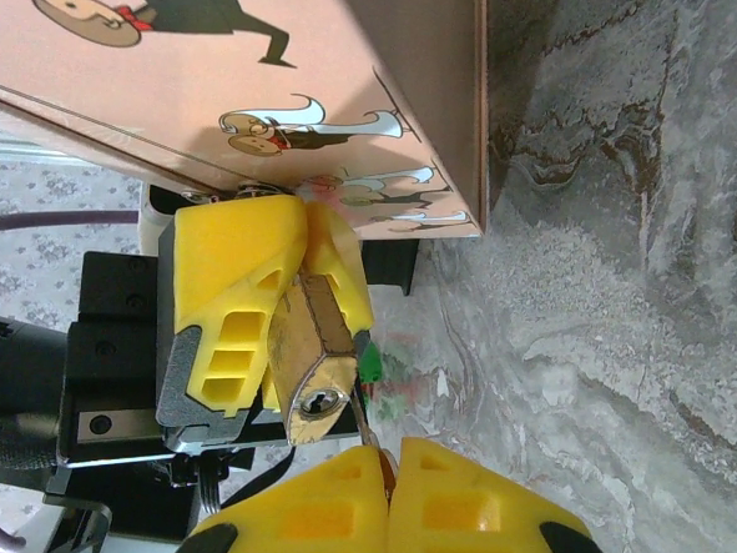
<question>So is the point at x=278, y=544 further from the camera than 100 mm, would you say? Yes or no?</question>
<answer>no</answer>
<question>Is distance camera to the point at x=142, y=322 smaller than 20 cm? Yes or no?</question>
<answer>yes</answer>
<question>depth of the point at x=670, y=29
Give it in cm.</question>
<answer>around 13.2 cm</answer>
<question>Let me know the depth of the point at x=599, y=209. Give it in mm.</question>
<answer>around 160 mm</answer>
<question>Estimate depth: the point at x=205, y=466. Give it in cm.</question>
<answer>around 18.6 cm</answer>
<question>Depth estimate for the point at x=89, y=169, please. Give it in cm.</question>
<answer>around 87.3 cm</answer>
